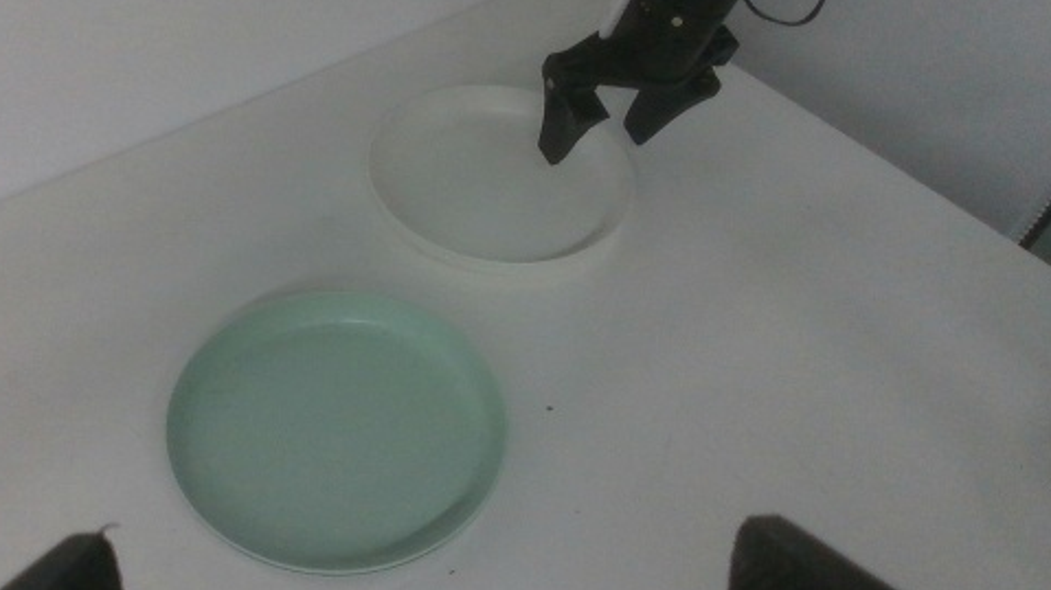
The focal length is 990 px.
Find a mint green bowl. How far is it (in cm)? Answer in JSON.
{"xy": [336, 409], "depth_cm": 56.5}
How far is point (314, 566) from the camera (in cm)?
50.2
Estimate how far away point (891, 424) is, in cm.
58.2
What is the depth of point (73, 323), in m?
0.60
